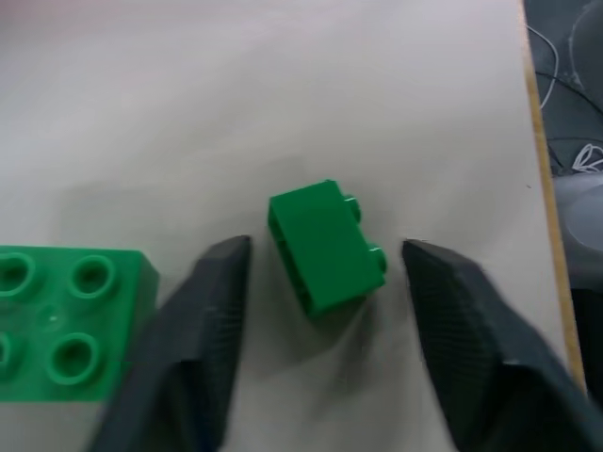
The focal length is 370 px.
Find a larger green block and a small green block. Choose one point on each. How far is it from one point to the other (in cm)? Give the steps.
Larger green block: pixel (61, 321), depth ≈ 7.7 cm
Small green block: pixel (325, 247), depth ≈ 9.3 cm
Offset across the image ≈ 5.8 cm
Depth offset = 9.3 − 7.7 = 1.6 cm
Distance = √(offset across the image² + depth offset²) = √(5.8² + 1.6²) = 6.0 cm
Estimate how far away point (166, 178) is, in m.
0.11
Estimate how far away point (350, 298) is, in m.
0.09
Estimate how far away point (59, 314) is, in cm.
7.8
